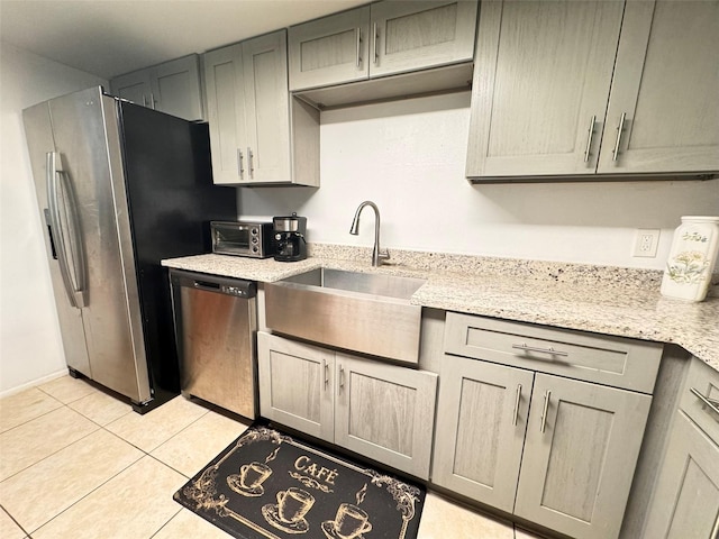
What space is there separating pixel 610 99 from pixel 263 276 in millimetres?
1584

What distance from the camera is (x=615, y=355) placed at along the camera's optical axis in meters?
0.92

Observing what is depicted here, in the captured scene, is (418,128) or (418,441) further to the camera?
(418,128)

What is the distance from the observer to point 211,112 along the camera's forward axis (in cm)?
186

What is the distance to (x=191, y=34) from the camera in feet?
5.44

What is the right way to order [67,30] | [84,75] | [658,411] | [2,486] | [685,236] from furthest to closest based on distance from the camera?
[84,75], [67,30], [2,486], [685,236], [658,411]

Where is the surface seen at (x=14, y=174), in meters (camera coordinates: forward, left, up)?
(1.88, 2.19, 0.60)

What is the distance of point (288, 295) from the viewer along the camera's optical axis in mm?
1411

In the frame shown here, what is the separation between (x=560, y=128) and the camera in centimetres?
116

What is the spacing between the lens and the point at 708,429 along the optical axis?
74cm

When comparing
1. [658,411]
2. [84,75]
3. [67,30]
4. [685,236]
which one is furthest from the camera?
[84,75]

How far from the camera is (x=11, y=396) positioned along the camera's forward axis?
1960 mm

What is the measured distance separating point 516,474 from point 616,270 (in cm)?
102

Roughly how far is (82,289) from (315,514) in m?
1.83

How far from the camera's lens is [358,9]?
1.39 meters

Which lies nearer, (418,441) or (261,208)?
(418,441)

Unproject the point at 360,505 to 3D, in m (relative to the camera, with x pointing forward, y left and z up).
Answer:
(1.26, 0.00, -1.01)

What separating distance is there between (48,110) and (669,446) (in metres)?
3.10

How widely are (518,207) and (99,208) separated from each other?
223 centimetres

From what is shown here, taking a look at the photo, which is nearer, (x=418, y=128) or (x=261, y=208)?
(x=418, y=128)

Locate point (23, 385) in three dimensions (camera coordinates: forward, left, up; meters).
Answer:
(2.03, 2.31, -0.80)

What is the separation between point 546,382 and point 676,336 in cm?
37

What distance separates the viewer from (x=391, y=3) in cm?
132
